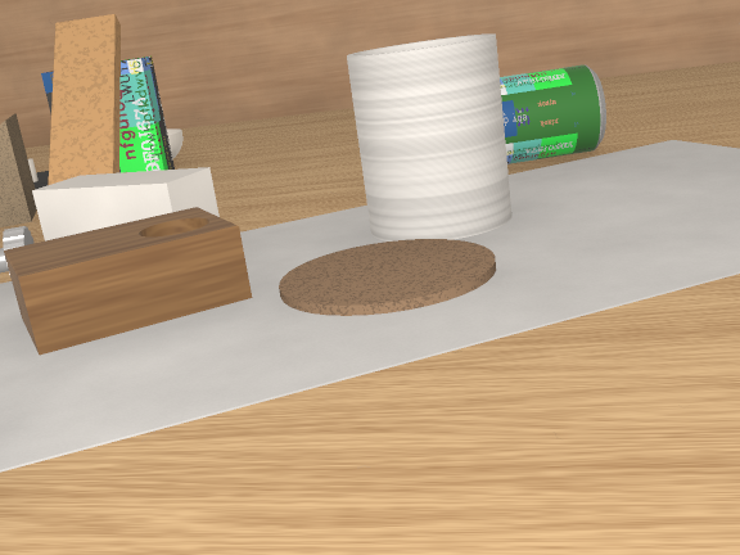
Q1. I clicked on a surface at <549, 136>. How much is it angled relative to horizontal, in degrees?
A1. 68 deg.

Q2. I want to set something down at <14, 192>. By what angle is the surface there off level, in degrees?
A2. 89 deg.

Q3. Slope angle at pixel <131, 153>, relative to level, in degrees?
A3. 90 deg.

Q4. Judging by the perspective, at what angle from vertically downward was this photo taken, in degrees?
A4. 74 deg.

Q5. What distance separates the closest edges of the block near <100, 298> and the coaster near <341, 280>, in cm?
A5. 1 cm.

